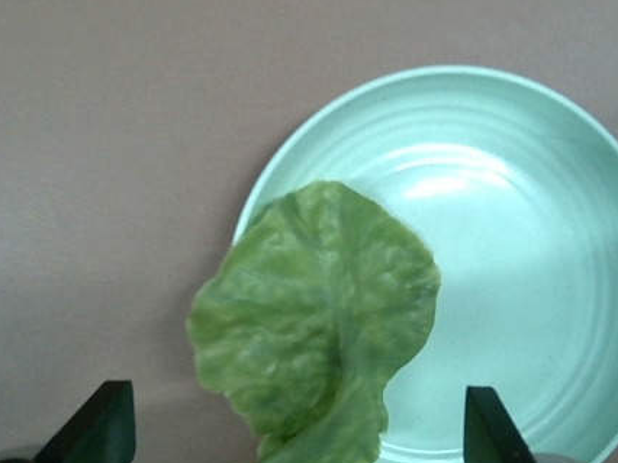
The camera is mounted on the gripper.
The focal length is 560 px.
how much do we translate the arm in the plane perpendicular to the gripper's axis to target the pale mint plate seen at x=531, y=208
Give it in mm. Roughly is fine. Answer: 104 right and 49 up
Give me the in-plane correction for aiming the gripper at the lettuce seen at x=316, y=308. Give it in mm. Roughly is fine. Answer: 3 right and 12 up
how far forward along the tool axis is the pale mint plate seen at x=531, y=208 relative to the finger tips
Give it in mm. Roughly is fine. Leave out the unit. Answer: 109
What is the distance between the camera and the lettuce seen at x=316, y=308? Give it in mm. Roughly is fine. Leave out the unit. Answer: 229
